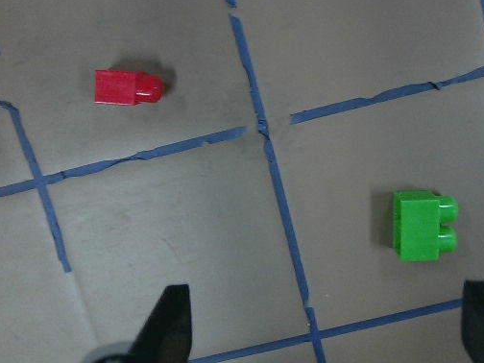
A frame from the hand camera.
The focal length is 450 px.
To line the gripper up with the green block, it needs to move 0.114 metres right.
From the viewpoint of this photo, the green block is 0.432 metres away.
